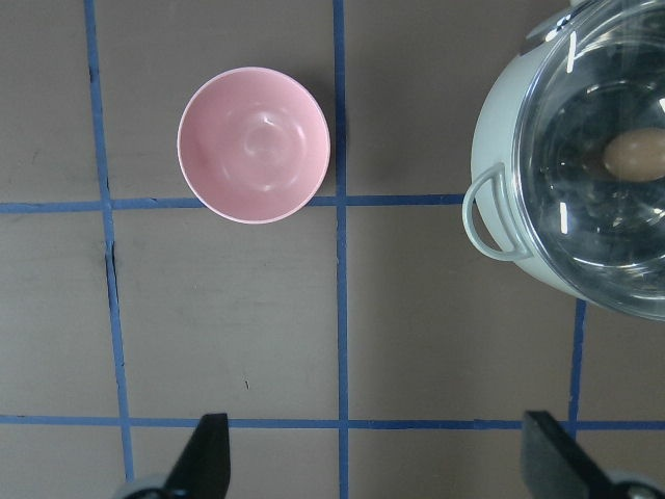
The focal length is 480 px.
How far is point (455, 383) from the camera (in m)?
0.500
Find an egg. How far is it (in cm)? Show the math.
Position in the image: (634, 156)
Edges: (633, 130), (633, 181)
Apparent span = 181 − 130 = 51 px
Physical span ≈ 4.2 cm
Depth = focal length × physical span / apparent span = 480 × 4.2 / 51 = 39.5 cm
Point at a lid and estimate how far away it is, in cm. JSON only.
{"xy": [589, 137], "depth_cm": 41.3}
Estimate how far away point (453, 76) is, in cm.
45.3
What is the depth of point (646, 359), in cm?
48.6
